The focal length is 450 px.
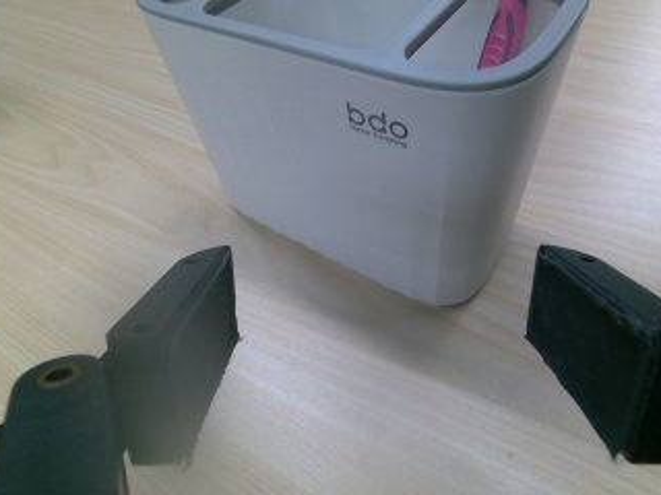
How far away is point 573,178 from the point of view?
23.4 centimetres

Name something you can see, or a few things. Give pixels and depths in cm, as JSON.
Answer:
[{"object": "pink toothbrush", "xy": [505, 23], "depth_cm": 14.4}, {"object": "grey holder", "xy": [372, 145], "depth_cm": 13.5}]

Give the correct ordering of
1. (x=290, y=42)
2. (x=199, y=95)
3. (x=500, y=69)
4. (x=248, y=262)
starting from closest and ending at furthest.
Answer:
(x=500, y=69) → (x=290, y=42) → (x=199, y=95) → (x=248, y=262)

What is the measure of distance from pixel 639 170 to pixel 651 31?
15.4 cm

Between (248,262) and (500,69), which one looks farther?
(248,262)

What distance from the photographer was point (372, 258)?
18.7 cm

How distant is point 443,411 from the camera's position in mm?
169

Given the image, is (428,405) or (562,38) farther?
(428,405)

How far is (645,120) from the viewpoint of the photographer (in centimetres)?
25.5

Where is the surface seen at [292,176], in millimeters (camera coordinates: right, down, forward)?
(-15, -28, 179)

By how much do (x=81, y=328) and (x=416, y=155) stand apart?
0.18m

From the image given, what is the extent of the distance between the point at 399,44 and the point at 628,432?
10.2cm

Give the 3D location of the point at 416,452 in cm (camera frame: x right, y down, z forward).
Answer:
(3.1, 7.4, 16.1)

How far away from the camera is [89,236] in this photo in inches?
9.89

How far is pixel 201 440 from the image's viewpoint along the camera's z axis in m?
0.17

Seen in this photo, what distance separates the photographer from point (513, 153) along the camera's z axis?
0.13m

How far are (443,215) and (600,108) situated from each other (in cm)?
19.3

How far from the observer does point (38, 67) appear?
0.39m
